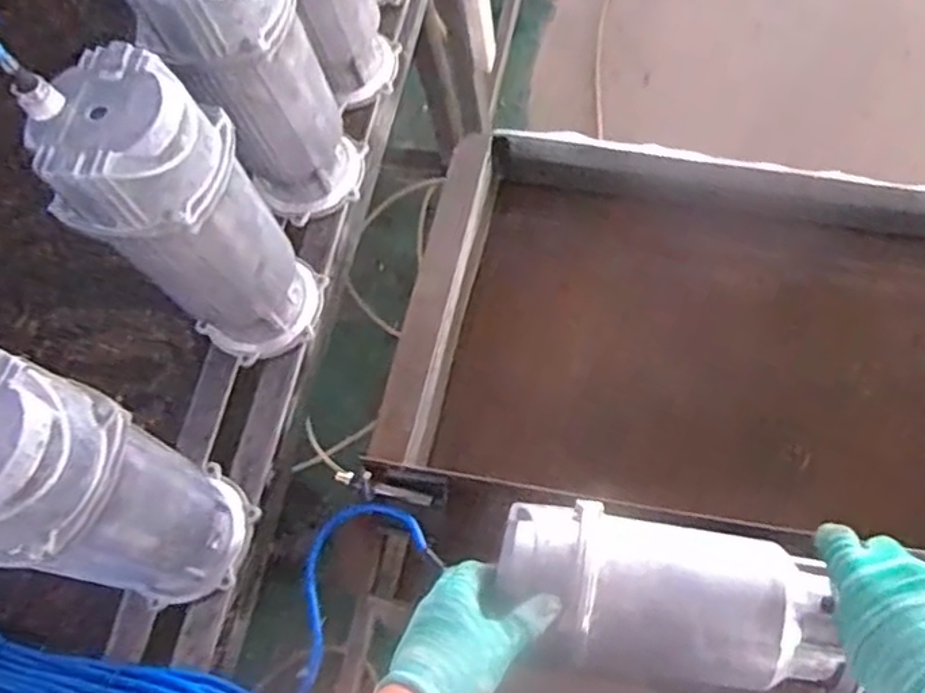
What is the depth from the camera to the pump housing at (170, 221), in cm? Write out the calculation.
Edge pixels: (38, 79), (316, 322)
Real size across the line of sight ~ 33.5 cm
Size in the image = sqrt((316 - 38)**2 + (322 - 79)**2) = 369 px
Focal length ~ 770 px
Depth = focal length * real size / size in the image = 770 * 33.5 / 369 = 69.9 cm
